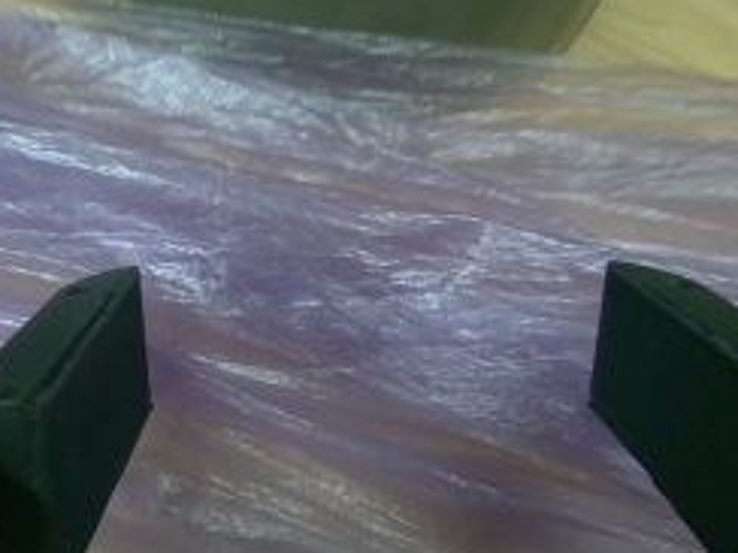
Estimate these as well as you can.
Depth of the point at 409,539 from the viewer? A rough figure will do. ~11 cm
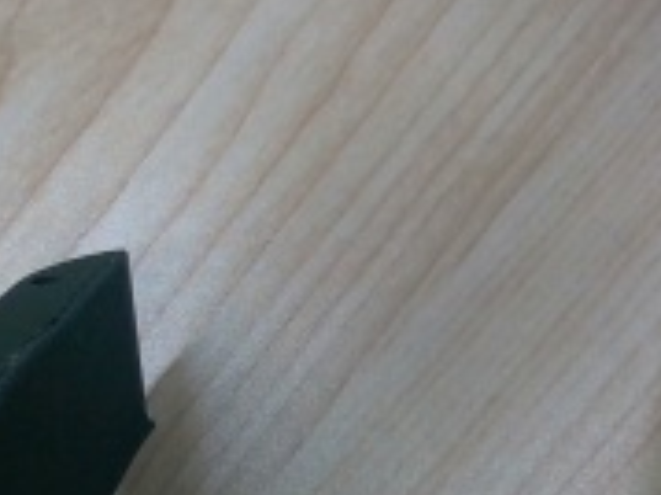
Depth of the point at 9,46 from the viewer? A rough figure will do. ~13 cm
